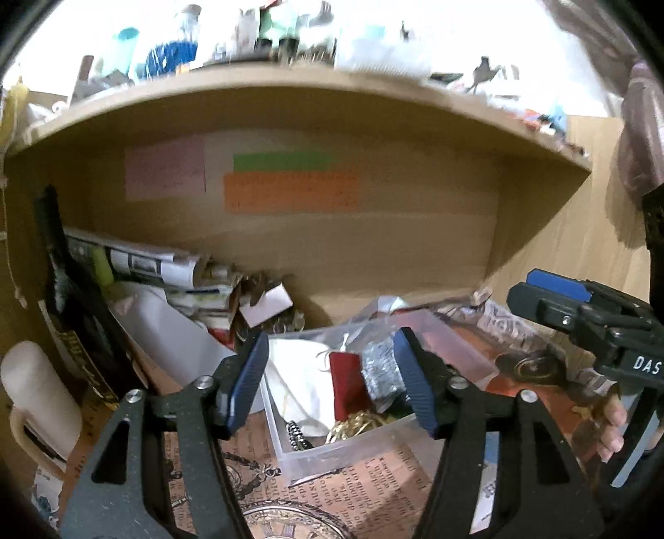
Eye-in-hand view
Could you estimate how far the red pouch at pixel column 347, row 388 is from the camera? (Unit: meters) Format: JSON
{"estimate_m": 0.222}
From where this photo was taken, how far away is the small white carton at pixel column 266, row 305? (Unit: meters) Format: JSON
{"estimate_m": 0.347}
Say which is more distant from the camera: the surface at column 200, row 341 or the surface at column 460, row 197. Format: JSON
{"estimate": "surface at column 460, row 197"}
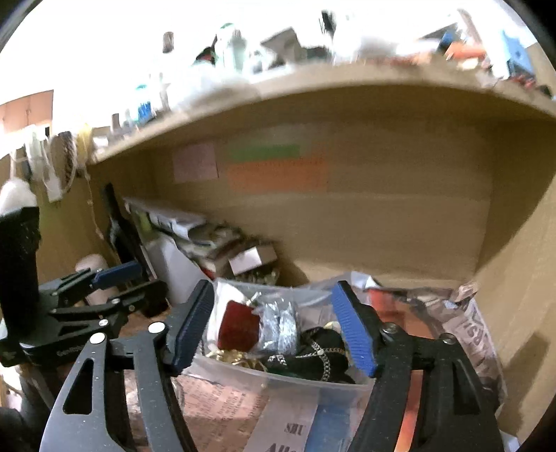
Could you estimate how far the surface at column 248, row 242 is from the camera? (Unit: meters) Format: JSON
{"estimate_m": 0.428}
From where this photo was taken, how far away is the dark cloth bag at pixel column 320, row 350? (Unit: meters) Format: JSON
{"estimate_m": 0.220}
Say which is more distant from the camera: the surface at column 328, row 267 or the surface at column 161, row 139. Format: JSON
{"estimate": "surface at column 328, row 267"}
